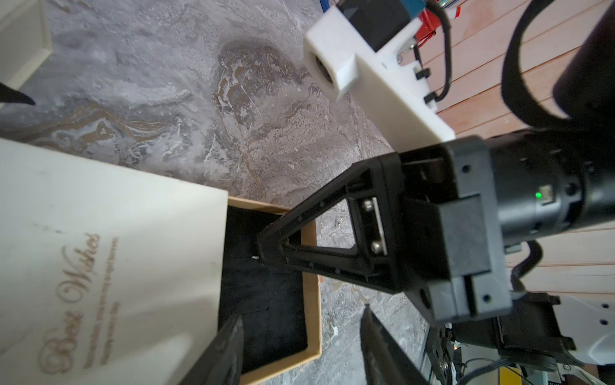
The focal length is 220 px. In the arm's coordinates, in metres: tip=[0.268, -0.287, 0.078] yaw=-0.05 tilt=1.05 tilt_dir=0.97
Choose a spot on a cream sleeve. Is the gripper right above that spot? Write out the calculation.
Cream sleeve: at (117, 250)
Spot straight below the gripper: (235, 308)
Gap right in the image ≈ -0.068 m
Gap up in the image ≈ 0.025 m
Image right, in the arm's axes = (cos(yaw), sin(yaw)) = (cos(-0.05), sin(-0.05)) = (0.999, -0.050)
Image up, in the arm's axes = (-sin(yaw), cos(yaw)) = (0.050, 0.999)
Move = gap right × image right + gap up × image up = -0.068 × (0.999, -0.050) + 0.025 × (0.050, 0.999) = (-0.067, 0.028) m
Target = tip + move = (0.268, -0.287) + (-0.067, 0.028) = (0.201, -0.259) m
Length of the move = √((-0.067)² + 0.028²) = 0.073 m
Lined up (within 0.02 m)? 0.073 ≥ 0.02, so no
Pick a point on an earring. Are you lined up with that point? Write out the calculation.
Earring: at (255, 257)
Spot straight below the gripper: (235, 308)
Gap right in the image ≈ -0.001 m
Gap up in the image ≈ 0.028 m
Image right, in the arm's axes = (cos(yaw), sin(yaw)) = (cos(-0.05), sin(-0.05)) = (0.999, -0.050)
Image up, in the arm's axes = (-sin(yaw), cos(yaw)) = (0.050, 0.999)
Move = gap right × image right + gap up × image up = -0.001 × (0.999, -0.050) + 0.028 × (0.050, 0.999) = (0.000, 0.028) m
Target = tip + move = (0.268, -0.287) + (0.000, 0.028) = (0.268, -0.259) m
Length of the move = √(0.000² + 0.028²) = 0.028 m
Lined up (within 0.02 m)? 0.028 ≥ 0.02, so no
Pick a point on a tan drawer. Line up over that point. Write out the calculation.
Tan drawer: at (310, 300)
Spot straight below the gripper: (235, 308)
Gap right in the image ≈ 0.043 m
Gap up in the image ≈ 0.003 m
Image right, in the arm's axes = (cos(yaw), sin(yaw)) = (cos(-0.05), sin(-0.05)) = (0.999, -0.050)
Image up, in the arm's axes = (-sin(yaw), cos(yaw)) = (0.050, 0.999)
Move = gap right × image right + gap up × image up = 0.043 × (0.999, -0.050) + 0.003 × (0.050, 0.999) = (0.043, 0.001) m
Target = tip + move = (0.268, -0.287) + (0.043, 0.001) = (0.311, -0.286) m
Length of the move = √(0.043² + 0.001²) = 0.043 m
Lined up before the move (within 0.02 m)? 0.043 ≥ 0.02, so no
